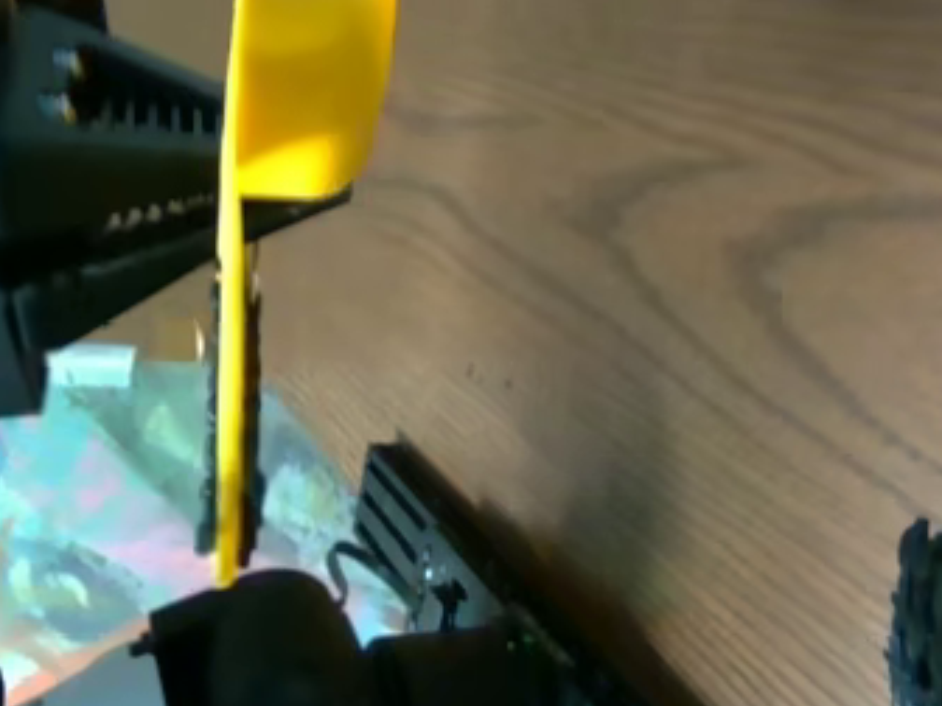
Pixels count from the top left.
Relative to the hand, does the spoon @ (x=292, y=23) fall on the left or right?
left
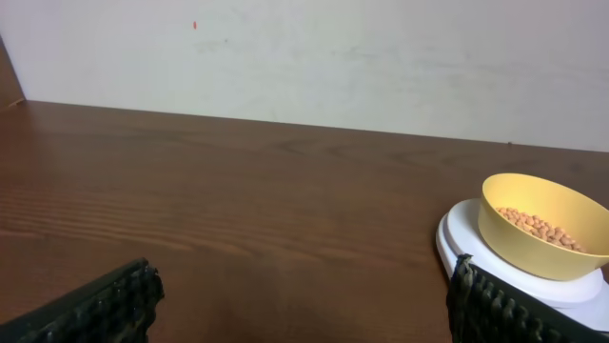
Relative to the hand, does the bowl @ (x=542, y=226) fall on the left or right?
right
